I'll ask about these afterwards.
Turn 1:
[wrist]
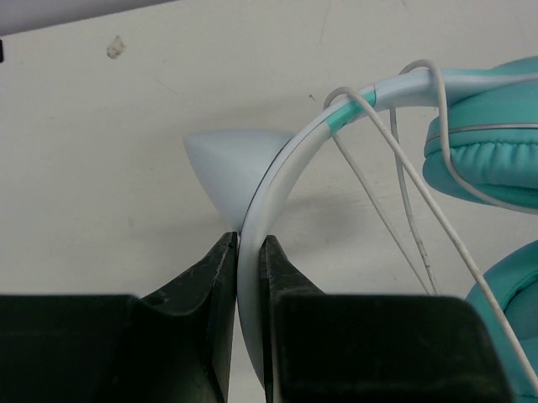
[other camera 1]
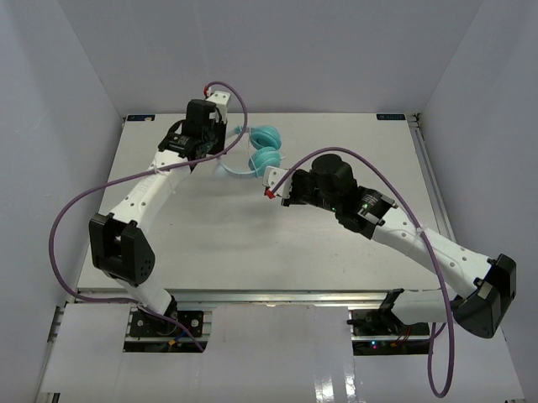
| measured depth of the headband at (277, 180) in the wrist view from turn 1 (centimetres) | 12.8 |
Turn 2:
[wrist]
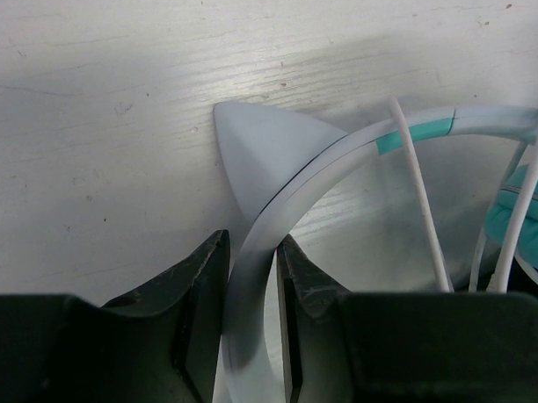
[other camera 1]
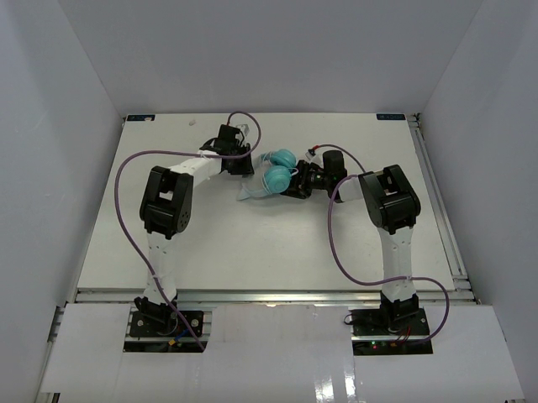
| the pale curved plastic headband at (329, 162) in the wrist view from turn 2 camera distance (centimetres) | 13.2 |
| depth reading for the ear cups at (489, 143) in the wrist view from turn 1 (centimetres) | 12.7 |
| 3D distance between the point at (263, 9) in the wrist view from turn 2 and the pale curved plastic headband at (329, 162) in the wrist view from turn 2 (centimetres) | 6.6 |
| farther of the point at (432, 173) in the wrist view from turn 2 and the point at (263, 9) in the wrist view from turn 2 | point at (432, 173) in the wrist view from turn 2 |
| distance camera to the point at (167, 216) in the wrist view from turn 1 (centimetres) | 40.7 |
